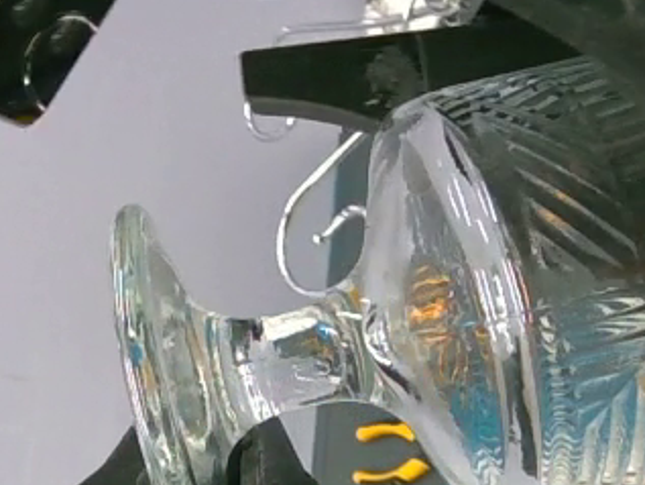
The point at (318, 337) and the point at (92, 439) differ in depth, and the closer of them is the point at (318, 337).
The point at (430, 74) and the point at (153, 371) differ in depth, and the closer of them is the point at (153, 371).
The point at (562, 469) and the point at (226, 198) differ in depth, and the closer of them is the point at (562, 469).
